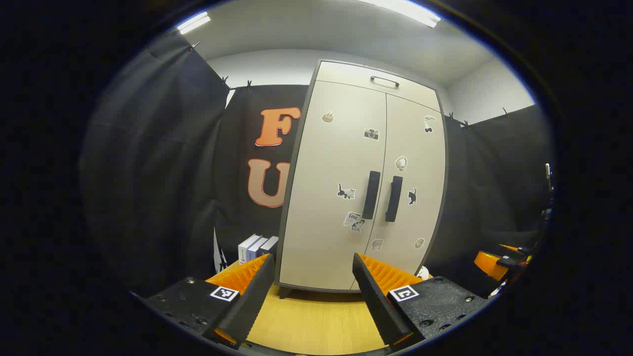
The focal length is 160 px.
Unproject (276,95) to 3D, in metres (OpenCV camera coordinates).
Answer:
(-0.278, -0.653, 0.942)

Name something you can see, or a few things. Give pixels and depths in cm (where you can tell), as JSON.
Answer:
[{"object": "wooden floor", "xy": [316, 322]}, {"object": "shoe cabinet", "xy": [340, 147], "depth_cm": 42.7}]

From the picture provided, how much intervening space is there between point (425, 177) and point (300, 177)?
0.377 m

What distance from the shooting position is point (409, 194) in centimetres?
40.1

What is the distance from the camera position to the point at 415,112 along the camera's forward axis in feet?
1.347

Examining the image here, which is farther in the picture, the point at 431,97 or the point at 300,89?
the point at 300,89

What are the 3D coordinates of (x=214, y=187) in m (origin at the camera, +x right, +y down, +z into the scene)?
(-0.678, 0.071, 0.896)

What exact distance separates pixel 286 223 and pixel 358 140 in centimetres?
33.6

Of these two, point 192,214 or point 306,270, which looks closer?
point 306,270

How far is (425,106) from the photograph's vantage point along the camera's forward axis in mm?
411

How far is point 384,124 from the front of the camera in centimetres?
41.7

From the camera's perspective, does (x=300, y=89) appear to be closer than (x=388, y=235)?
No

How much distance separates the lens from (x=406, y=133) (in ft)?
1.349

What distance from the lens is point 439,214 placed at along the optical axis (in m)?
0.380

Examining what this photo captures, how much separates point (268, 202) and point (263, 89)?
2.956ft

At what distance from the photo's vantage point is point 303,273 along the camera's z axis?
1.397ft

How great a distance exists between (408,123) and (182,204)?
112.6 centimetres

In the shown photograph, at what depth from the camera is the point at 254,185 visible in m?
0.923
